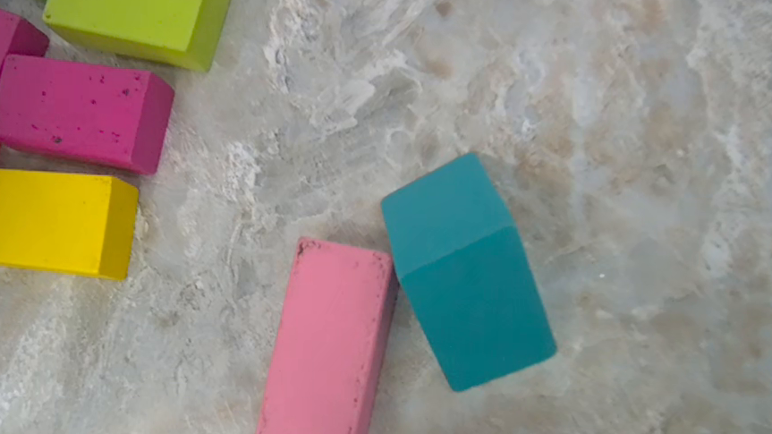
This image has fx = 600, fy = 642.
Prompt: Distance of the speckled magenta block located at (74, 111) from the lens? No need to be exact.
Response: Approx. 20 centimetres

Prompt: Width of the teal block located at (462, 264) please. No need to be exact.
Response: Approx. 3 centimetres

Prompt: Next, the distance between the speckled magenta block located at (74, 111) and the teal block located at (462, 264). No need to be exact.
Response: Approx. 14 centimetres

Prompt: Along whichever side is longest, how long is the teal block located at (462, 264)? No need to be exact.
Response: Approx. 6 centimetres

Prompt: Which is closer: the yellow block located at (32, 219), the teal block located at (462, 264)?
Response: The teal block

